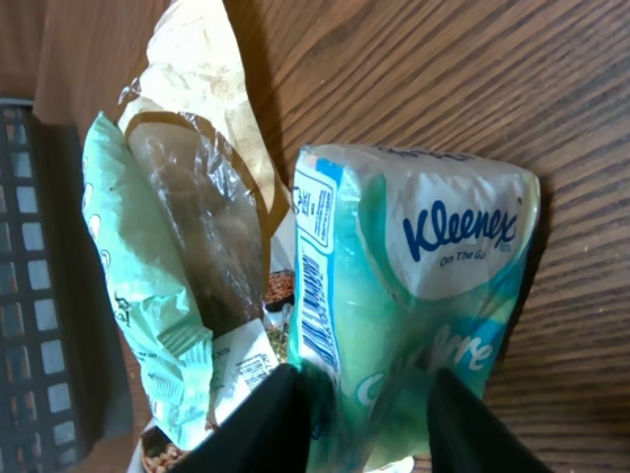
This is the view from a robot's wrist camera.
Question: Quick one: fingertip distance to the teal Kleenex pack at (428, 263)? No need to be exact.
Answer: About 4 centimeters from the teal Kleenex pack at (428, 263).

